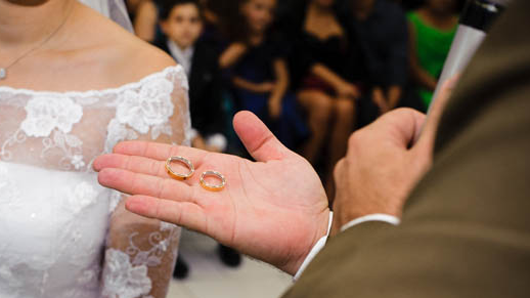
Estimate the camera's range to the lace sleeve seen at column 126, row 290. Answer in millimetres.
911

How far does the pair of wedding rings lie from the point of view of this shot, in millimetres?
728

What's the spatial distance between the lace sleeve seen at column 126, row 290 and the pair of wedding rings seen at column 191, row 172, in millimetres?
223

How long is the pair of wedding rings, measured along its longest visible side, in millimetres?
54

